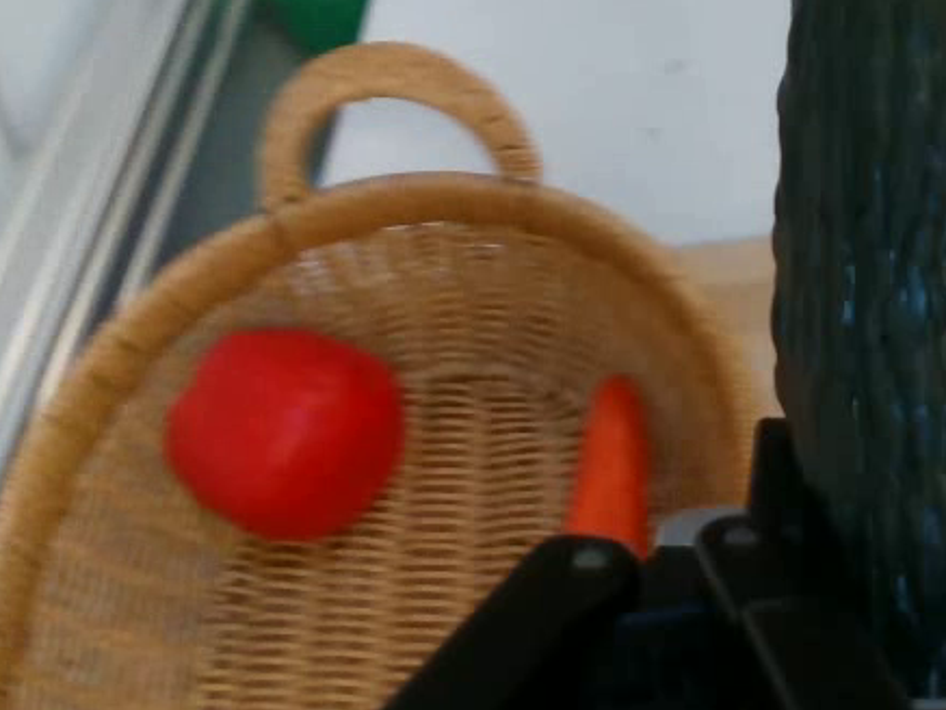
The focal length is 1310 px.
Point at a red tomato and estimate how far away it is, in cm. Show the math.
Pixel: (284, 440)
Endpoints: (195, 377), (381, 484)
Span in pixels = sqrt((381 - 195)**2 + (484 - 377)**2) = 215 px
Actual span ~ 7.6 cm
Distance = focal length * actual span / span in pixels = 1310 * 7.6 / 215 = 46.3 cm
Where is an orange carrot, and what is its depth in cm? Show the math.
Pixel: (615, 455)
Endpoints: (578, 465), (649, 466)
Span in pixels = sqrt((649 - 578)**2 + (466 - 465)**2) = 71 px
Actual span ~ 2.5 cm
Distance = focal length * actual span / span in pixels = 1310 * 2.5 / 71 = 46.1 cm
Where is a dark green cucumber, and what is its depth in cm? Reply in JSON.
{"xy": [895, 304], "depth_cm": 14.4}
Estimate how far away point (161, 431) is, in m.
0.489
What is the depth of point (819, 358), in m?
0.149
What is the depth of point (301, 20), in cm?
87.4
